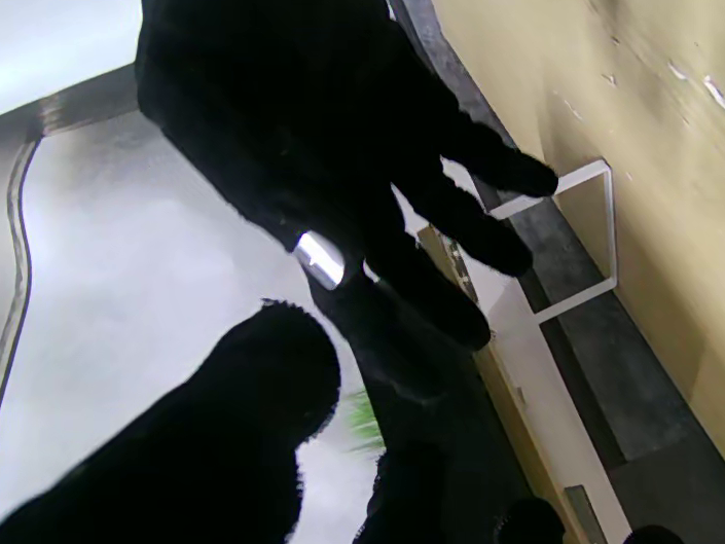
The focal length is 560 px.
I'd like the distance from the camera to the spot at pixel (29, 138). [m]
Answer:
Looking through the camera, the spot at pixel (29, 138) is about 1.035 m away.
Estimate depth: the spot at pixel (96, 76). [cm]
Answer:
Relative to the camera, the spot at pixel (96, 76) sits at a depth of 111.7 cm.
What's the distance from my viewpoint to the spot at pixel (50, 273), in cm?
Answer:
Relative to the camera, the spot at pixel (50, 273) sits at a depth of 82.8 cm.
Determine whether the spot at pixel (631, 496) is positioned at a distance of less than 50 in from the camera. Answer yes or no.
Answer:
Yes
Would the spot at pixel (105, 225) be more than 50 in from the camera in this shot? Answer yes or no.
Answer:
No
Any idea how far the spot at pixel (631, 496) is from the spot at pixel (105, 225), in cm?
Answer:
A straight line from the spot at pixel (631, 496) to the spot at pixel (105, 225) would be 76.1 cm long.
